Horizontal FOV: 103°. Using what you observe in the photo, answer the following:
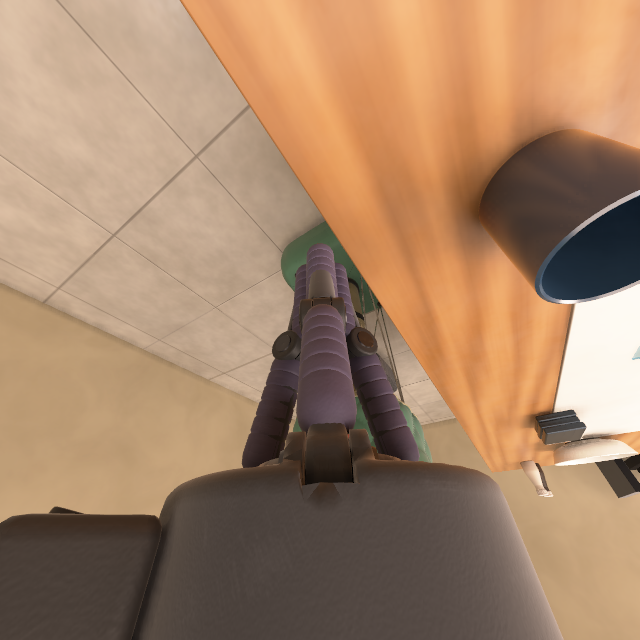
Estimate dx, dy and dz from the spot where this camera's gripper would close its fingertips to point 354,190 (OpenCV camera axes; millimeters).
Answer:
(29, -88, 84)

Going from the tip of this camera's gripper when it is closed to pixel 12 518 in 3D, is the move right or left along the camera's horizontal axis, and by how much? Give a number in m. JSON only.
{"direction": "left", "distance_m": 0.044}

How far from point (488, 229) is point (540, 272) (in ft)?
0.242

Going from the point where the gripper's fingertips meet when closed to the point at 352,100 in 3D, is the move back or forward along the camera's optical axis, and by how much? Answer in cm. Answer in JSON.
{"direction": "forward", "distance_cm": 3.9}

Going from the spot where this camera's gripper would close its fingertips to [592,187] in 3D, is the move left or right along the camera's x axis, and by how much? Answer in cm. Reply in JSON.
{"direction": "right", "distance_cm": 15.3}

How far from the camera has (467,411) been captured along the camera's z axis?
2.018 ft

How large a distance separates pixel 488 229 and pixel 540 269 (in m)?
0.074

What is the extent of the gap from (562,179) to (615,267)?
8.7 cm

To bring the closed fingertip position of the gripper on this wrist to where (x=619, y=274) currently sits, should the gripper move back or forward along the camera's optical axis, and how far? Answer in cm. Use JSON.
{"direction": "forward", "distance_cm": 5.2}

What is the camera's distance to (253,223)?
3.876 feet

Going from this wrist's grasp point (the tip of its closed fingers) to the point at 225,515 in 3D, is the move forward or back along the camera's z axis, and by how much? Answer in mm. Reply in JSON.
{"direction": "back", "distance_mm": 93}

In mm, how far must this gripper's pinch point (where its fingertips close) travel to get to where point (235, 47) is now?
150

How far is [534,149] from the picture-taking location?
0.183 m

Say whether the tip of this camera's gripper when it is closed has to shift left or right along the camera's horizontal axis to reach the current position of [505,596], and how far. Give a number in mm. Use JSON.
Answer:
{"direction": "right", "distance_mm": 25}

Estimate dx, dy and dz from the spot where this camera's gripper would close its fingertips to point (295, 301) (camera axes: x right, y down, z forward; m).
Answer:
(-0.012, 0.013, -0.010)

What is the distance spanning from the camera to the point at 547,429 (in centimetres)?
61.4

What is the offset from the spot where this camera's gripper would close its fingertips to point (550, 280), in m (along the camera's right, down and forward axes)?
(0.182, -0.010, 0.070)

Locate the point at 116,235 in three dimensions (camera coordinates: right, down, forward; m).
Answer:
(-0.967, -0.402, 1.204)

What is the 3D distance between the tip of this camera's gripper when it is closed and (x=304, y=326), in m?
0.056

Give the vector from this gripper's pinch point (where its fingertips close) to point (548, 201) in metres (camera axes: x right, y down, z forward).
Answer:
(0.143, -0.053, 0.029)
